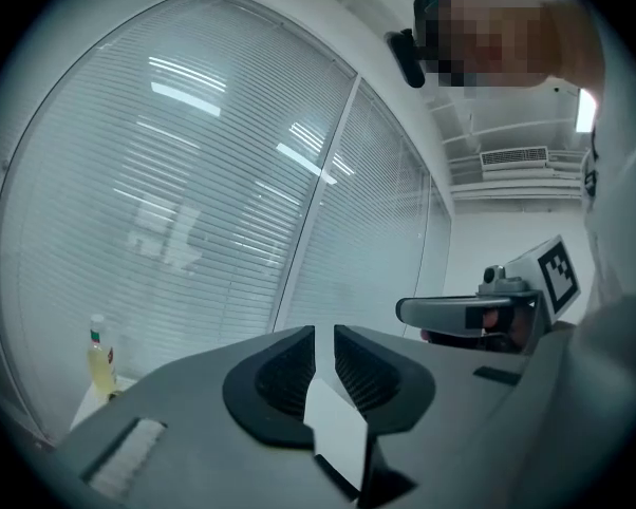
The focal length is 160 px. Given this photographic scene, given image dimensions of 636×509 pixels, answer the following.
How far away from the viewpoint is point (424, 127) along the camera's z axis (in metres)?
1.20

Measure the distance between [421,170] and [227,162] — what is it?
147.4 cm

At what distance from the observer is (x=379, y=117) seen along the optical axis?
2.565 feet

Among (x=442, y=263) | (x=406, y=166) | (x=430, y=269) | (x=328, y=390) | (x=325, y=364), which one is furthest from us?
(x=442, y=263)

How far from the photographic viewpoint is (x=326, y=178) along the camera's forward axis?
0.56 m

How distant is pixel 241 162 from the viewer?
0.40 metres

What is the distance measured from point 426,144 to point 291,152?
1.56m

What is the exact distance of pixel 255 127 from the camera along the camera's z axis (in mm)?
404

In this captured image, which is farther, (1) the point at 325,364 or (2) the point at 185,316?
(1) the point at 325,364

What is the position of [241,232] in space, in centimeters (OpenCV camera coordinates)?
(-22.1, -6.2, 43.2)

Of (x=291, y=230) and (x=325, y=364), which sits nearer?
(x=291, y=230)

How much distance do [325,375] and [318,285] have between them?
478 millimetres

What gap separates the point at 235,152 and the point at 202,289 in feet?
1.32

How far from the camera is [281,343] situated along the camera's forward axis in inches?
3.14

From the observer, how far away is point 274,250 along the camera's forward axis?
49.7 cm

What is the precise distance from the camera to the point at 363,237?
0.73 meters

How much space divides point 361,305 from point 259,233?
23.25 inches

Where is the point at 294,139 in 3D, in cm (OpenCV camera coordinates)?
(-8.6, -40.5, 48.6)

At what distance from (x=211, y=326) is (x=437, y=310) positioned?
527 mm

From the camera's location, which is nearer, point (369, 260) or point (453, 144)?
point (369, 260)

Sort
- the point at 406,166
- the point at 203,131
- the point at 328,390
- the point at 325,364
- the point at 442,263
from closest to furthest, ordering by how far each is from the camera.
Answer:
the point at 203,131 < the point at 328,390 < the point at 325,364 < the point at 406,166 < the point at 442,263

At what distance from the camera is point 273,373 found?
0.06m

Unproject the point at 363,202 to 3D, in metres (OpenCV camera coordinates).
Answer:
(0.218, -0.249, 0.717)
